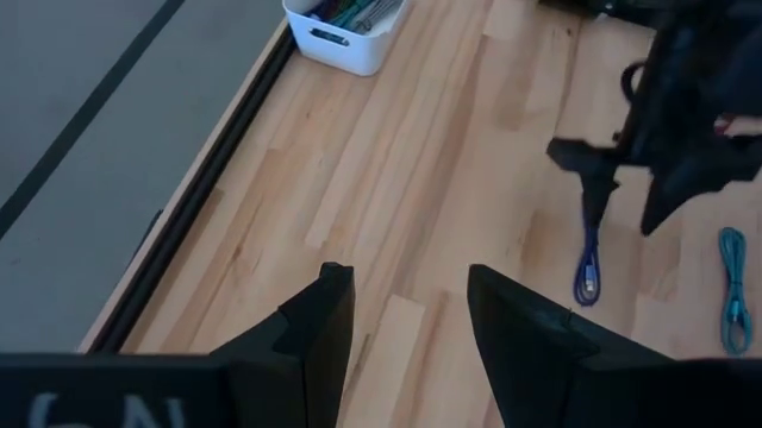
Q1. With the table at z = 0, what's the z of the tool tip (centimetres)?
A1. 34.0 cm

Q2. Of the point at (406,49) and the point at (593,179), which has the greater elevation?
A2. the point at (593,179)

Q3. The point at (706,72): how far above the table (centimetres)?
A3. 23.5 cm

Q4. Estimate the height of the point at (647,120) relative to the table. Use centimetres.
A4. 16.9 cm

